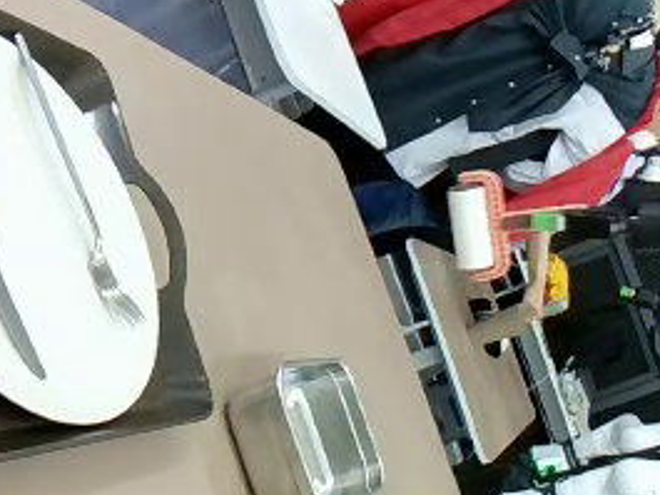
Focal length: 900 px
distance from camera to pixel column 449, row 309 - 236cm
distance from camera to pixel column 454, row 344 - 227cm
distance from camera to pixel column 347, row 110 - 169cm
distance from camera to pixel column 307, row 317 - 95cm
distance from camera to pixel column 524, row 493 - 218cm
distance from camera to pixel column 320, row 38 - 167cm
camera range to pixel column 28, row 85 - 57cm
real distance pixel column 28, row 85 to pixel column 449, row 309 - 189cm
